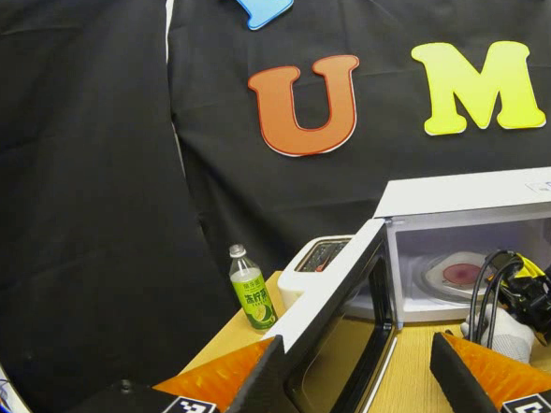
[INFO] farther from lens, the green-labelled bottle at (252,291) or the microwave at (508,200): green-labelled bottle
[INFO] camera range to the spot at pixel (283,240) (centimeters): 82.3
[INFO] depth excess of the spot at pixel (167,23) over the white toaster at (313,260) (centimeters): 33.7
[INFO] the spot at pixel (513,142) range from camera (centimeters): 55.6
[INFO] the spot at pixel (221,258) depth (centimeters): 92.4
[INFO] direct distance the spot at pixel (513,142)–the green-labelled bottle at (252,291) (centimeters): 72.3
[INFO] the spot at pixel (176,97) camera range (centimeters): 85.5
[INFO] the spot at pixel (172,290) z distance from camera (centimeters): 82.7
